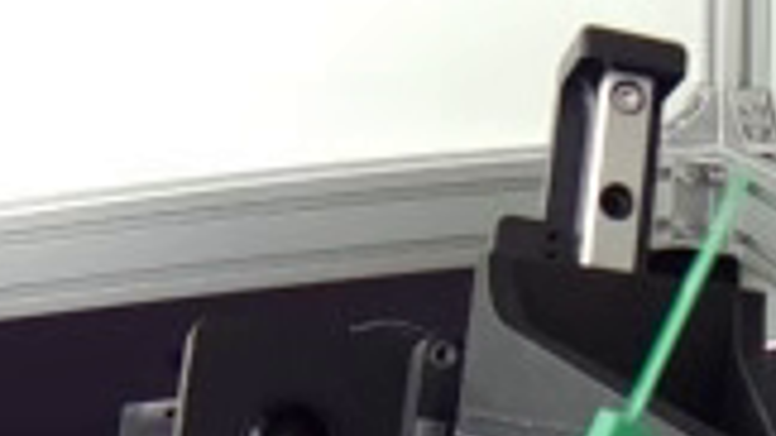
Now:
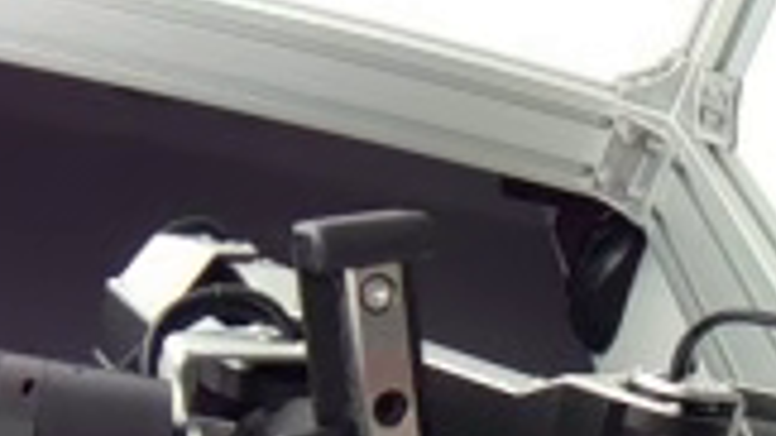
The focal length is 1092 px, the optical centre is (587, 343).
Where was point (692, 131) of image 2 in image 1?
[744, 150]
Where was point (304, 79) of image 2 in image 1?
[373, 230]
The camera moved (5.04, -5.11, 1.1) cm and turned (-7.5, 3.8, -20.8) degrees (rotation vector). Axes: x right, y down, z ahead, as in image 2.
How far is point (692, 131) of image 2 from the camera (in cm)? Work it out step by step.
In image 1: (744, 150)
Lens distortion: small
Corrected for the turn = (744, 150) rotated by (7.5, -3.8, 20.8) degrees = (761, 62)
Parallax in x = 761 - 692 = 69 px
Pixels from centre = 761 - 587 = 174 px
Depth = (focal length × move right - pixels from centre × move ahead) / parallax = (1092 × 5.04 - 174 × 1.1) / 69 = (5503.68 - 191.4) / 69 = 5312.28 / 69 = 77.0 cm
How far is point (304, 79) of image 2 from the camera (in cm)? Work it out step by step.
In image 1: (373, 230)
Lens distortion: too large to triangulate
Depth ≈ 71.6 cm
